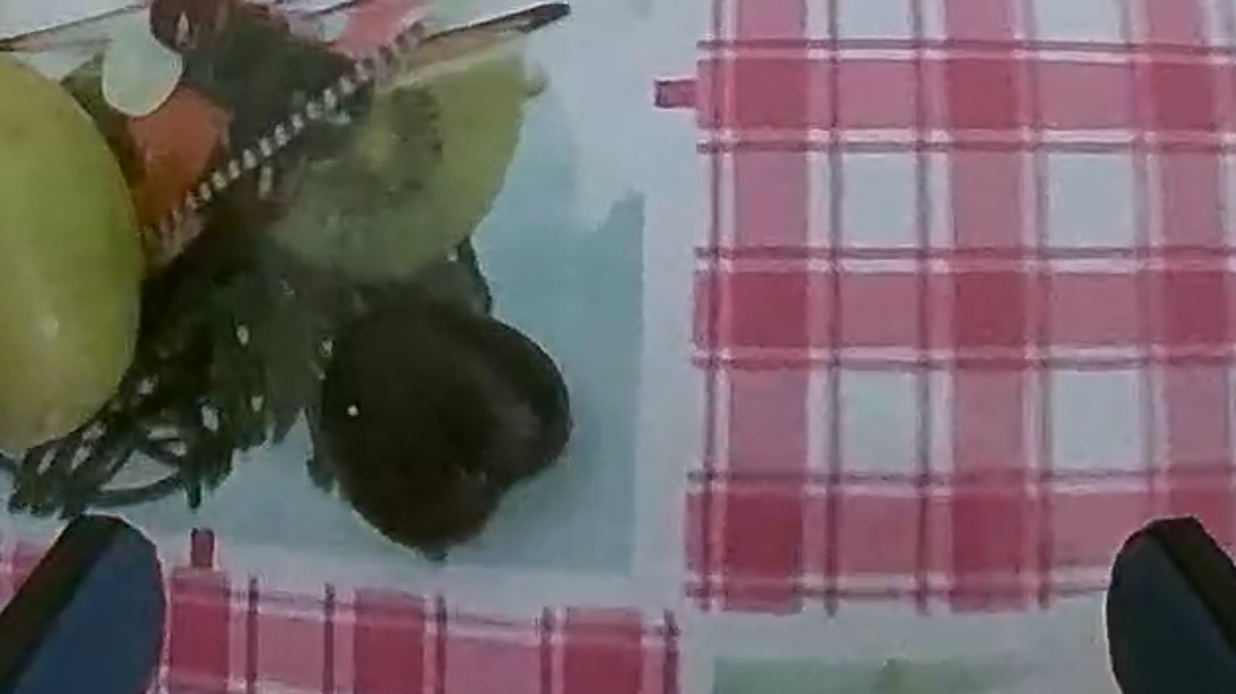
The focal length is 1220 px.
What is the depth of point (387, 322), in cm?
12.8
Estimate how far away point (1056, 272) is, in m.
0.137
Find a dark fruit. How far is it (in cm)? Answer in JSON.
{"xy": [439, 427], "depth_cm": 12.4}
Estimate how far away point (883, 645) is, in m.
0.129
